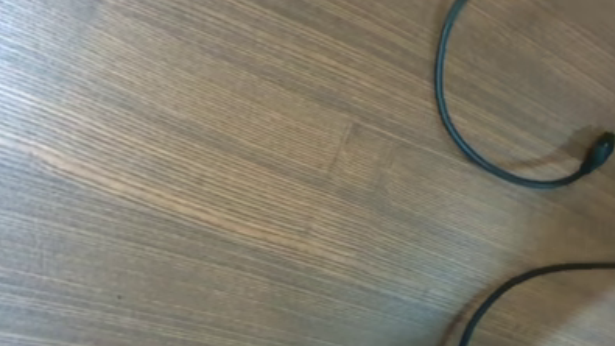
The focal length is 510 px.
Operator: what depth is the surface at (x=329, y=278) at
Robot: 34.7 centimeters
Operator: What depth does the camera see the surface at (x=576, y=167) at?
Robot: 39.5 centimeters
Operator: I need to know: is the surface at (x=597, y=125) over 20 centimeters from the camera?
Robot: yes
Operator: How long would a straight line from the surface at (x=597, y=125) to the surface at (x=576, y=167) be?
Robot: 4.0 centimeters
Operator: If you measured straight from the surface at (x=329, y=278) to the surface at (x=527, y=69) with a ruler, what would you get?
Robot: 21.9 centimeters
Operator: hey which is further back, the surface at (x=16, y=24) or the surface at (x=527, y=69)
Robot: the surface at (x=527, y=69)
